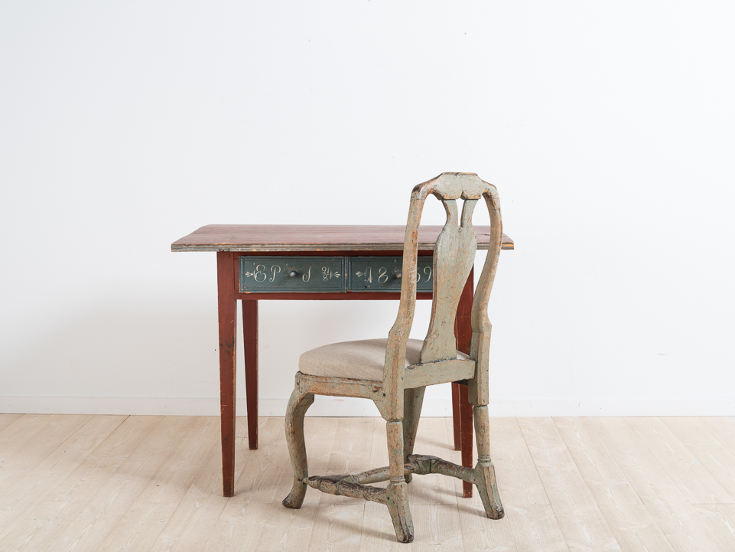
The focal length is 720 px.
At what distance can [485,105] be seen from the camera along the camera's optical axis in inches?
122

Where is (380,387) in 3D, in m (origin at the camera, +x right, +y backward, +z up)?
(0.04, -1.99, -0.31)

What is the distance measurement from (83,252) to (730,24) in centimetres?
298

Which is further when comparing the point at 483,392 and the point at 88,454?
the point at 88,454

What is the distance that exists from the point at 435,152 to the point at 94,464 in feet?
6.07

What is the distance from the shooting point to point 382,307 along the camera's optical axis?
318cm

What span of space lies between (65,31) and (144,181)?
72 centimetres

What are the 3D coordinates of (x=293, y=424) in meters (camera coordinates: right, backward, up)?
(-0.23, -2.19, -0.45)

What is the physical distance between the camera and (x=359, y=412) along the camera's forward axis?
128 inches

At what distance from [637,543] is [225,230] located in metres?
1.65

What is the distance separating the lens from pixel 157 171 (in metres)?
3.15

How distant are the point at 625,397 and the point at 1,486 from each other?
2539mm

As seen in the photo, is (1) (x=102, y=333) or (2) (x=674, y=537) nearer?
(2) (x=674, y=537)

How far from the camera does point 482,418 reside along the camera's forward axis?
7.04 feet

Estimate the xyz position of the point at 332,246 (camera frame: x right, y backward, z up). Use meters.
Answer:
(-0.10, -2.13, 0.09)

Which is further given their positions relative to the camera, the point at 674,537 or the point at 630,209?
the point at 630,209

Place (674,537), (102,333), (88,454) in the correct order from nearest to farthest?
(674,537) < (88,454) < (102,333)

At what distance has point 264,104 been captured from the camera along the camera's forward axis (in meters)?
3.12

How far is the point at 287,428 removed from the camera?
2206mm

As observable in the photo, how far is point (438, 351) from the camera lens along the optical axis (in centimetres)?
205

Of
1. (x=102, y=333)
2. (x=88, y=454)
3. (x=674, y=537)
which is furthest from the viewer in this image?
(x=102, y=333)

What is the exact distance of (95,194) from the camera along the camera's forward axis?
3.16 m

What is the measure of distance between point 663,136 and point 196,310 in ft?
7.19
